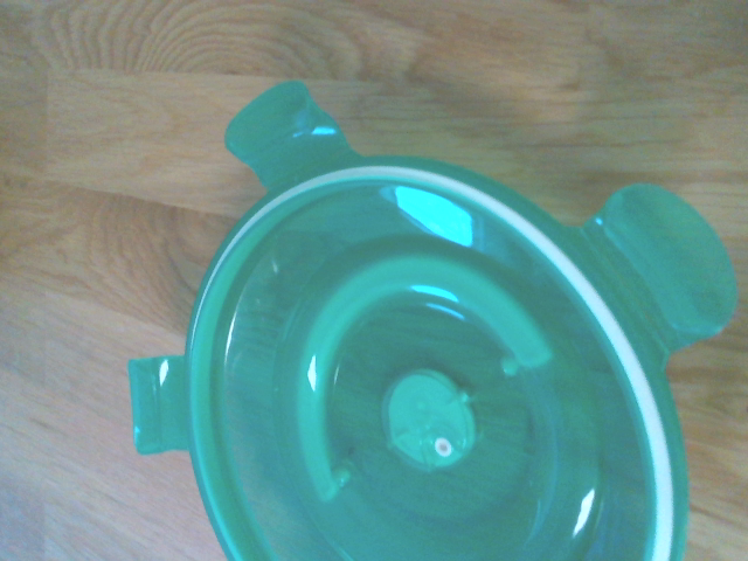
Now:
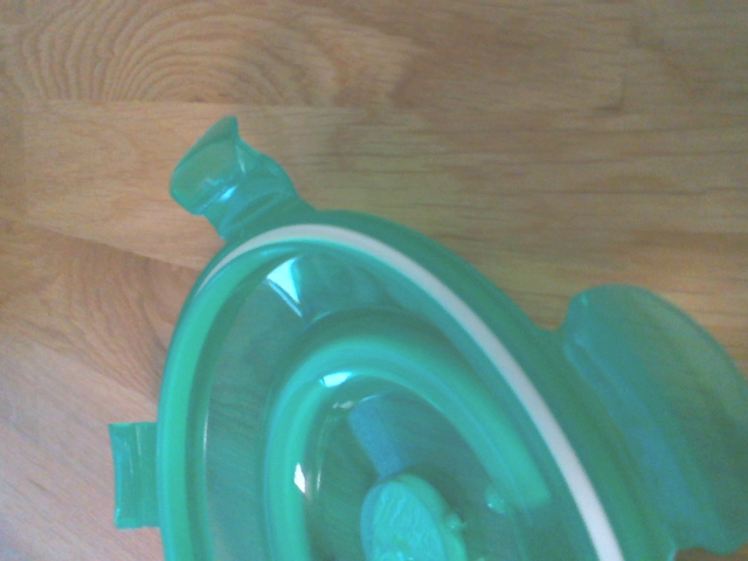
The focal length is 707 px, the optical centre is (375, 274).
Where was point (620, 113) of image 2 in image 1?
[577, 89]
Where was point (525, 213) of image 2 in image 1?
[507, 161]
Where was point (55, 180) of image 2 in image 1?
[80, 141]
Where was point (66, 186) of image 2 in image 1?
[91, 146]
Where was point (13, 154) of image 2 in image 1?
[34, 118]
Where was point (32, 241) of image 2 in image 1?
[50, 196]
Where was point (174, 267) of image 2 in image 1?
[201, 213]
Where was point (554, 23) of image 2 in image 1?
[533, 25]
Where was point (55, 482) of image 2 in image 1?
[60, 414]
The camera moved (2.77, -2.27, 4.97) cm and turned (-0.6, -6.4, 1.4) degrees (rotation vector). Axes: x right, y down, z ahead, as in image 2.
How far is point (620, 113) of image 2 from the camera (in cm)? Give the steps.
Same point in image 1: (577, 89)
Lens distortion: small
With the camera's turn undone = (577, 89) rotated by (0.6, 6.4, -1.4) degrees = (661, 68)
Parallax in y = 68 - 113 = -45 px
Pixels from centre = 68 - 274 = -206 px
Depth = (focal length · move down - pixels from centre · move ahead) / parallax = (707 · (-2.27) - (-206) · 4.97) / (-45) = (-1604.89 - (-1023.82)) / (-45) = -581.07 / (-45) = 12.9 cm
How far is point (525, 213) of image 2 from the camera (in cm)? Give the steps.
Same point in image 1: (507, 161)
Lens distortion: small
With the camera's turn undone = (507, 161) rotated by (0.6, 6.4, -1.4) degrees = (588, 146)
Parallax in y = 146 - 213 = -67 px
Pixels from centre = 146 - 274 = -128 px
Depth = (focal length · move down - pixels from centre · move ahead) / parallax = (707 · (-2.27) - (-128) · 4.97) / (-67) = (-1604.89 - (-636.16)) / (-67) = -968.73 / (-67) = 14.5 cm
